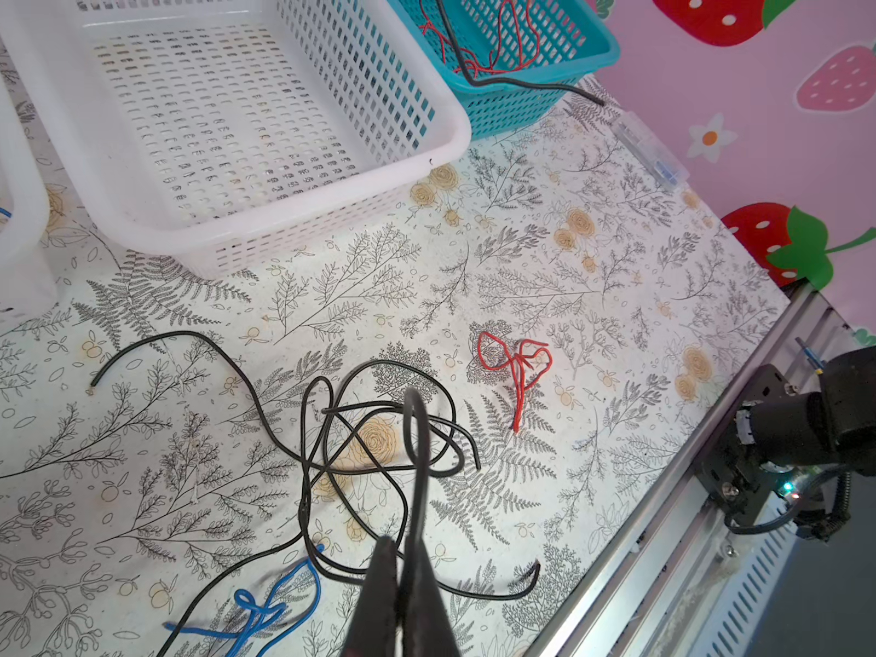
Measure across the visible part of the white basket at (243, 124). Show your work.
True size ≈ 25.7 cm
Opposite edges: (52, 138), (469, 138)
Size in pixels = 469 − 52 = 417 px
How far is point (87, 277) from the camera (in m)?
0.28
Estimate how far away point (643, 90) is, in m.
0.60
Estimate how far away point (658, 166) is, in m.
0.52
